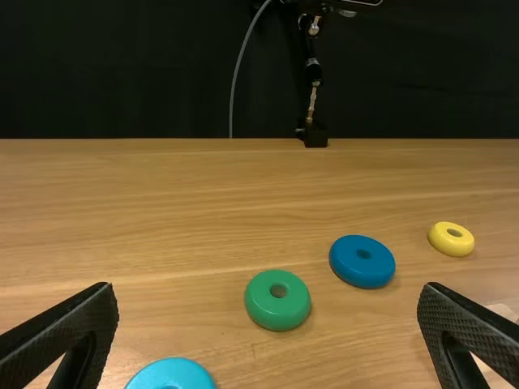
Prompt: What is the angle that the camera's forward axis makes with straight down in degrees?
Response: Approximately 59 deg

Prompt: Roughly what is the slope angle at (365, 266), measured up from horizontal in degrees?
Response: Approximately 1 deg

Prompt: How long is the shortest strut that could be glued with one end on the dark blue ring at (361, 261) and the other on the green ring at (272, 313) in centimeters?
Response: Approximately 4.9 centimeters

